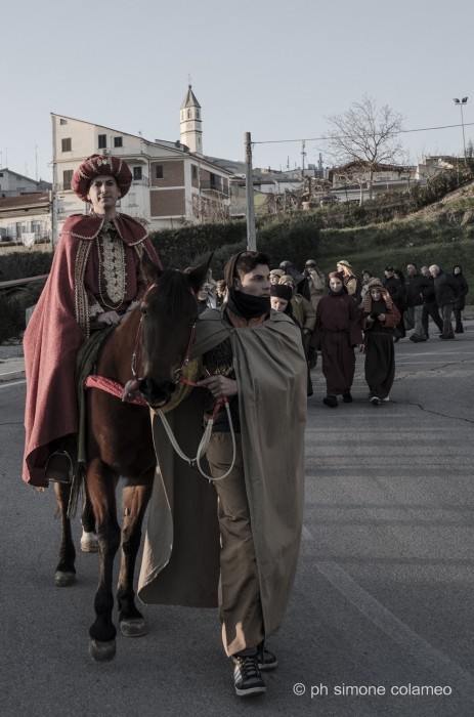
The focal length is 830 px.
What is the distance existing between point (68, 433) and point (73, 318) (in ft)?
2.35

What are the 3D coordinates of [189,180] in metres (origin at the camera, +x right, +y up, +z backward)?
(-4.32, 16.29, -75.88)

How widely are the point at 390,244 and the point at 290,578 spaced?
4041cm

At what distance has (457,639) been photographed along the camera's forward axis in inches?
171

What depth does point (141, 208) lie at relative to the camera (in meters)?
73.9

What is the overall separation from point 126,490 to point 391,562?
198 cm

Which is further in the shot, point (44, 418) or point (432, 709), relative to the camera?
point (44, 418)

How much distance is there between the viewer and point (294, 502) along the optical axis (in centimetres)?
418

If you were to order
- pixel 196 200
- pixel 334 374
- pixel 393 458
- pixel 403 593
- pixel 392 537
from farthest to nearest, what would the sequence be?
pixel 196 200
pixel 334 374
pixel 393 458
pixel 392 537
pixel 403 593

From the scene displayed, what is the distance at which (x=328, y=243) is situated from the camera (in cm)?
4347

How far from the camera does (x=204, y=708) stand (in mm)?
3643

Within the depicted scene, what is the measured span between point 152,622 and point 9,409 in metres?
8.79

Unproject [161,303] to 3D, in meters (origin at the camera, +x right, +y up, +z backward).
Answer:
(-0.36, 0.26, -3.89)

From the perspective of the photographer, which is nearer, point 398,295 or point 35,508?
point 35,508

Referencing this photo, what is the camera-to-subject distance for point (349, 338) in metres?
13.3

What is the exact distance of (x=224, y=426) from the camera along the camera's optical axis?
4.09m

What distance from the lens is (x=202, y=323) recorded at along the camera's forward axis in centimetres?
418

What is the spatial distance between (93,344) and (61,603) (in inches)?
62.0

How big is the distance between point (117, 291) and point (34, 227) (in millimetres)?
75937

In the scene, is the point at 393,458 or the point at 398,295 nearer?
the point at 393,458

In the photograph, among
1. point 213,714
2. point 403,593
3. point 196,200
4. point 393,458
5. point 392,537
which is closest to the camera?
point 213,714

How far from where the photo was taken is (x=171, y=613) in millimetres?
4863

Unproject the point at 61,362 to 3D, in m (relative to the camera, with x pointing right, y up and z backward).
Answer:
(-1.04, -0.02, -4.90)
